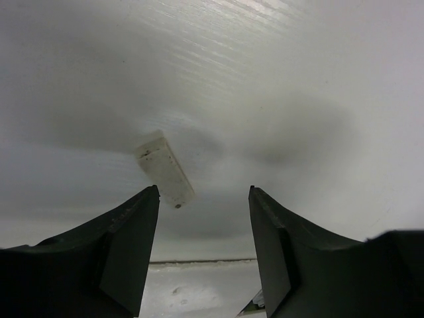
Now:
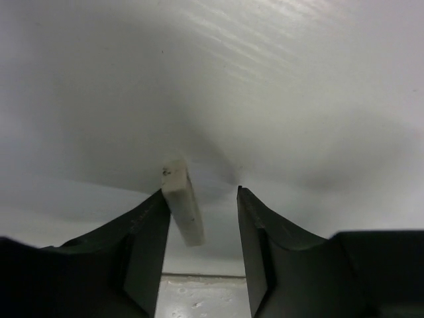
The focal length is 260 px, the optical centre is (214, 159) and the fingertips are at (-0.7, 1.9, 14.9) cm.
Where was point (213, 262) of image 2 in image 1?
[187, 246]
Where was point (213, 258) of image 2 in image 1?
[186, 242]
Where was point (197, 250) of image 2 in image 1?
[169, 235]
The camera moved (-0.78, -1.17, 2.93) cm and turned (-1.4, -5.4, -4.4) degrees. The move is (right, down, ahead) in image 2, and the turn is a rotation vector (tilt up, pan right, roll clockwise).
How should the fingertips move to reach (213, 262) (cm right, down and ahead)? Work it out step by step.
Match in image 1: (187, 246)
Lens distortion: small
With the camera's turn undone = (187, 246) rotated by (1.4, 5.4, 4.4) degrees = (205, 237)
Disparity in y = 237 - 262 = -25 px
Pixels from centre = 237 - 159 = 78 px
Depth = (focal length * move down - pixels from centre * move ahead) / disparity = (260 * (-1.17) - 78 * 2.93) / (-25) = (-304.2 - 228.54) / (-25) = -532.74 / (-25) = 21.3 cm
Right of the camera = (x - centre x) * depth / focal length = (213 - 214) * 21.3 / 260 = -0.1 cm
Down from the camera = (y - centre y) * depth / focal length = (262 - 159) * 21.3 / 260 = 8.4 cm
From the fingertips = (right, down, depth) - fingertips = (-0.1, 8.4, 21.3) - (-0.7, 1.9, 14.9) = (0.6, 6.5, 6.4) cm
Between the fingers? no
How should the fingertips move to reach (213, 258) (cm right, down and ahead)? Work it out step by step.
Match in image 1: (186, 242)
Lens distortion: small
With the camera's turn undone = (186, 242) rotated by (1.4, 5.4, 4.4) degrees = (205, 233)
Disparity in y = 233 - 258 = -25 px
Pixels from centre = 233 - 159 = 74 px
Depth = (focal length * move down - pixels from centre * move ahead) / disparity = (260 * (-1.17) - 74 * 2.93) / (-25) = (-304.2 - 216.82) / (-25) = -521.02 / (-25) = 20.8 cm
Right of the camera = (x - centre x) * depth / focal length = (213 - 214) * 20.8 / 260 = -0.1 cm
Down from the camera = (y - centre y) * depth / focal length = (258 - 159) * 20.8 / 260 = 7.9 cm
From the fingertips = (right, down, depth) - fingertips = (-0.1, 7.9, 20.8) - (-0.7, 1.9, 14.9) = (0.6, 6.0, 5.9) cm
Between the fingers? no
